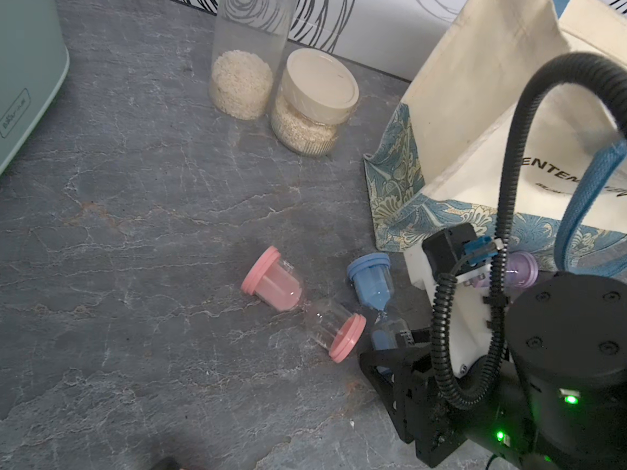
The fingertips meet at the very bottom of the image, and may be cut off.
Prompt: gripper pushed 10 cm where it points... still short of the canvas bag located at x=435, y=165?
1: Yes 2: No
Response: 1

Prompt: In the eye-in-hand camera, how far vertically is the canvas bag from the gripper's approach line, in centimeters?
Response: up: 1.2 cm

Prompt: Is the gripper more to the left than the canvas bag is?
1: No 2: Yes
Response: 2

